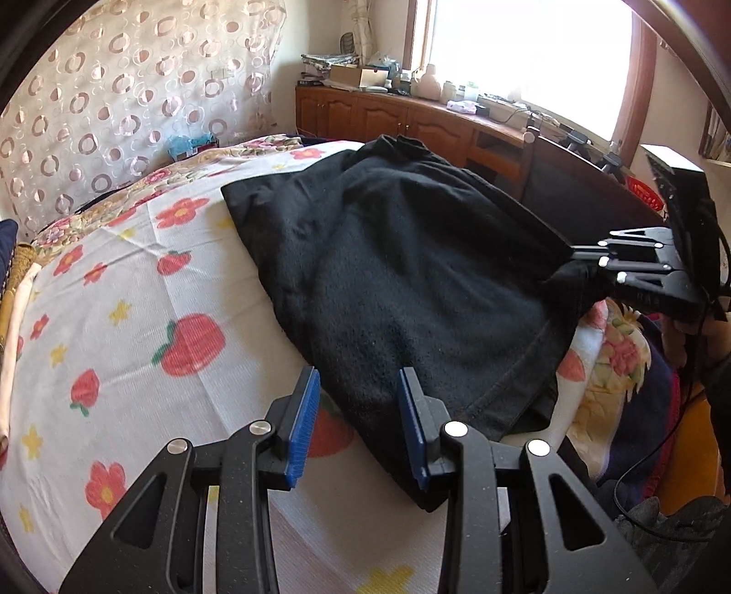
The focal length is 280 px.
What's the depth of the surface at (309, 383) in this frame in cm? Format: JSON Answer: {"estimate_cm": 10.5}
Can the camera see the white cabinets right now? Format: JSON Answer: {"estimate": false}
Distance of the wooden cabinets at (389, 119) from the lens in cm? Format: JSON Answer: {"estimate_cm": 125.4}
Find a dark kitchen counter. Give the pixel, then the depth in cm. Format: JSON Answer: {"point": null, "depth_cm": null}
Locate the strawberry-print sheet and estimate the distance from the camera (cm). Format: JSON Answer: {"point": [137, 320], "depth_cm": 16.4}
